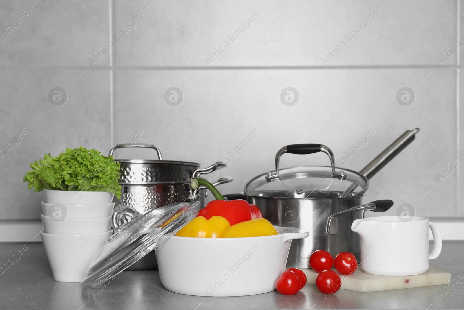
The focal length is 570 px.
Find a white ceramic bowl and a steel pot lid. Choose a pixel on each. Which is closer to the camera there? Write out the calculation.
White ceramic bowl: pixel (224, 264), depth ≈ 71.7 cm
Steel pot lid: pixel (305, 178), depth ≈ 89.9 cm
Compare the depths: 71.7 < 89.9
Closer to the camera: white ceramic bowl
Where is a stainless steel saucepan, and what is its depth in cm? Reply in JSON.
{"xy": [317, 200], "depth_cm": 81.4}
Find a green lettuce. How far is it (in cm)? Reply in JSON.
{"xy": [75, 172], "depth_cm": 78.6}
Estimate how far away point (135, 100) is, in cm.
113.4
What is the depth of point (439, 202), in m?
1.136
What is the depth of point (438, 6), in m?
1.143
